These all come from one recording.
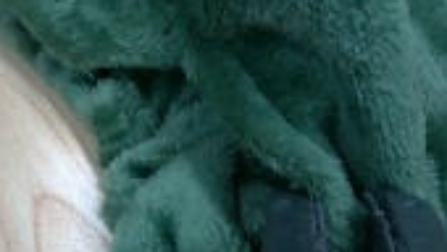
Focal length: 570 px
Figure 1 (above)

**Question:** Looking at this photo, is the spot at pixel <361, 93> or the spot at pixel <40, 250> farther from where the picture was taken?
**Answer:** The spot at pixel <40, 250>.

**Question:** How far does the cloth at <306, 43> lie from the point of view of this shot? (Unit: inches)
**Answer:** 4.0in.

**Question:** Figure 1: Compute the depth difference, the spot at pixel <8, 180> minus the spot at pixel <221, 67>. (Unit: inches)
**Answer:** 2.0in.

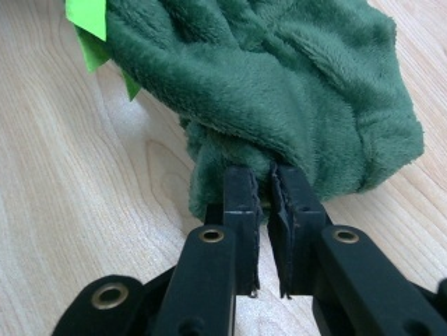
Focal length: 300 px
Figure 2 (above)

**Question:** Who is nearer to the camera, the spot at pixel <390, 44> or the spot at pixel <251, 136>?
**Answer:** The spot at pixel <251, 136>.

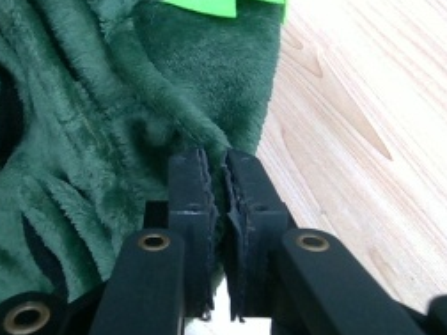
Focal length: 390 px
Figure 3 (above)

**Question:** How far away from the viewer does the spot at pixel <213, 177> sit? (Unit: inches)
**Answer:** 4.0in.

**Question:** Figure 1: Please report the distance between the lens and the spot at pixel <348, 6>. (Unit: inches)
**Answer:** 3.8in.

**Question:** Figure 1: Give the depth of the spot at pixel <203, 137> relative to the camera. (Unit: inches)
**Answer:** 5.0in.

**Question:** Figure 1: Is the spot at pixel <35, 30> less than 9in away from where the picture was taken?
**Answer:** Yes.

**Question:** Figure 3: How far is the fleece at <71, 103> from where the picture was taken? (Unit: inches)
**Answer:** 4.8in.

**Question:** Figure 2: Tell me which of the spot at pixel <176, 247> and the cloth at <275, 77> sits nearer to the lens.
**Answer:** The cloth at <275, 77>.

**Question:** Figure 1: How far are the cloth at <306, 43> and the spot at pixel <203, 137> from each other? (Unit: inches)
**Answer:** 1.4in.

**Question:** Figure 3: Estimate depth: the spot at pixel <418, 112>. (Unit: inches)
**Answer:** 11.1in.

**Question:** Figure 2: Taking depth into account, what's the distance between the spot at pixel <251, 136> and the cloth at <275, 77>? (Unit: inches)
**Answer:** 0.8in.

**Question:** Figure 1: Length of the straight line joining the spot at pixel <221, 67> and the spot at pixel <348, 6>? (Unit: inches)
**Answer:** 1.1in.

